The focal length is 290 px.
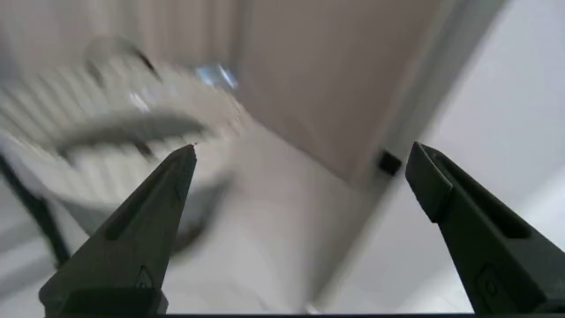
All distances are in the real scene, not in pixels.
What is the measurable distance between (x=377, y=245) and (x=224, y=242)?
54.9cm

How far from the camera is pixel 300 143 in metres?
1.316

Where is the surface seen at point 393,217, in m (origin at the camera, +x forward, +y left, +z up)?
(0.450, -0.178, -0.091)

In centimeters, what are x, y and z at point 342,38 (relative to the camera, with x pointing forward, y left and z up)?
(104.1, -22.6, 44.5)

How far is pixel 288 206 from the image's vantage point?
1.059 metres

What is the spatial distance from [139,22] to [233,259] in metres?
1.094

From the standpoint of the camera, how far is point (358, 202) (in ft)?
3.713

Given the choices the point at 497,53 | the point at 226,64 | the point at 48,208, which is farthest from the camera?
the point at 226,64

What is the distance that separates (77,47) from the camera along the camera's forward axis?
1.121 metres

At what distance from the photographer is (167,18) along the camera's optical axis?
1.316 m

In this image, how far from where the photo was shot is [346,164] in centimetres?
119.2

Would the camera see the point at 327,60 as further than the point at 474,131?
Yes

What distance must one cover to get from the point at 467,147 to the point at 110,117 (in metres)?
0.834

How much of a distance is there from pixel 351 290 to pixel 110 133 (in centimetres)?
75.3

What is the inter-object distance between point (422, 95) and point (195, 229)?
929mm

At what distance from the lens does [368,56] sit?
99.6 centimetres

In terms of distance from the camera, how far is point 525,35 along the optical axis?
0.288m

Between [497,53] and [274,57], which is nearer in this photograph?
[497,53]

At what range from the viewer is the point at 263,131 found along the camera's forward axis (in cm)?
138.6

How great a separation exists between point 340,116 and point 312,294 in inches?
26.19

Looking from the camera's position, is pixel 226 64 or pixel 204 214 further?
pixel 226 64

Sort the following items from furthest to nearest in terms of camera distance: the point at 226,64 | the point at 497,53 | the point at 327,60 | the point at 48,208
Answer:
1. the point at 226,64
2. the point at 327,60
3. the point at 48,208
4. the point at 497,53

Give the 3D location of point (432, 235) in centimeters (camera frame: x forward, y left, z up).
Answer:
(42.0, -22.5, -11.2)
